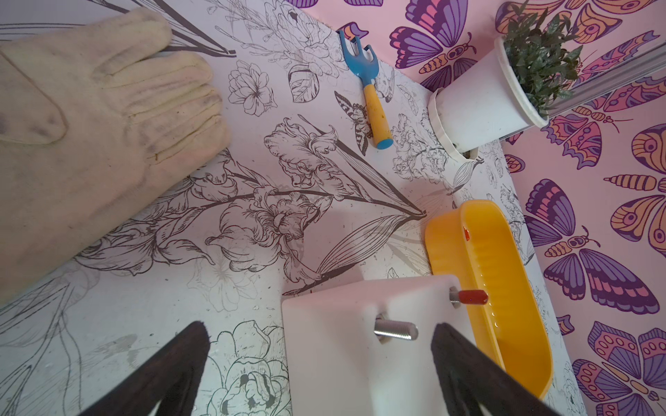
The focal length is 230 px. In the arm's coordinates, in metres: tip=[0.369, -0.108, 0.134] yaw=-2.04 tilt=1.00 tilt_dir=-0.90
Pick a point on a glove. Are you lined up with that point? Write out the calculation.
Glove: at (112, 123)
Spot straight below the gripper: (239, 322)
Offset right in the image ≈ -0.115 m
Offset up in the image ≈ 0.130 m
Image right, in the arm's axes = (cos(yaw), sin(yaw)) = (cos(-2.04), sin(-2.04)) = (-0.452, -0.892)
Image up, in the arm's axes = (-sin(yaw), cos(yaw)) = (0.892, -0.452)
Move = offset right × image right + offset up × image up = -0.115 × (-0.452, -0.892) + 0.130 × (0.892, -0.452) = (0.168, 0.044) m
Goal = tip + move = (0.369, -0.108) + (0.168, 0.044) = (0.537, -0.064) m
Distance to move = √(0.168² + 0.044²) = 0.174 m
Lined up (within 0.02 m)? 0.174 ≥ 0.02, so no
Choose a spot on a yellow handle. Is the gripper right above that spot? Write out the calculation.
Yellow handle: at (375, 111)
Spot straight below the gripper: (239, 322)
Offset right in the image ≈ 0.160 m
Offset up in the image ≈ 0.268 m
Image right, in the arm's axes = (cos(yaw), sin(yaw)) = (cos(-2.04), sin(-2.04)) = (-0.452, -0.892)
Image up, in the arm's axes = (-sin(yaw), cos(yaw)) = (0.892, -0.452)
Move = offset right × image right + offset up × image up = 0.160 × (-0.452, -0.892) + 0.268 × (0.892, -0.452) = (0.167, -0.264) m
Goal = tip + move = (0.369, -0.108) + (0.167, -0.264) = (0.536, -0.372) m
Distance to move = √(0.167² + (-0.264)²) = 0.312 m
Lined up (within 0.02 m)? 0.312 ≥ 0.02, so no
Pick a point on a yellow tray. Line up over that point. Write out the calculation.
Yellow tray: at (489, 252)
Spot straight below the gripper: (239, 322)
Offset right in the image ≈ 0.407 m
Offset up in the image ≈ 0.095 m
Image right, in the arm's axes = (cos(yaw), sin(yaw)) = (cos(-2.04), sin(-2.04)) = (-0.452, -0.892)
Image up, in the arm's axes = (-sin(yaw), cos(yaw)) = (0.892, -0.452)
Move = offset right × image right + offset up × image up = 0.407 × (-0.452, -0.892) + 0.095 × (0.892, -0.452) = (-0.099, -0.406) m
Goal = tip + move = (0.369, -0.108) + (-0.099, -0.406) = (0.270, -0.514) m
Distance to move = √((-0.099)² + (-0.406)²) = 0.418 m
Lined up to begin with (within 0.02 m)? 0.418 ≥ 0.02, so no
